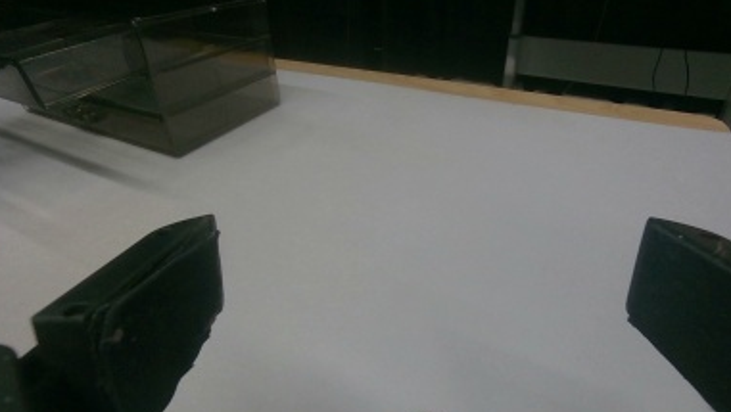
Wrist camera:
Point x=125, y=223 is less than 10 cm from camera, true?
No.
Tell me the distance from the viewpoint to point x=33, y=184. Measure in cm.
32 cm or so.
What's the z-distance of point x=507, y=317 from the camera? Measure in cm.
Roughly 20 cm.
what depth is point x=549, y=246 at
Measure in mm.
Close to 241 mm.
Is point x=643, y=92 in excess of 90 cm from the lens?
Yes.
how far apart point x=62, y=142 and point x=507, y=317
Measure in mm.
I get 402 mm.
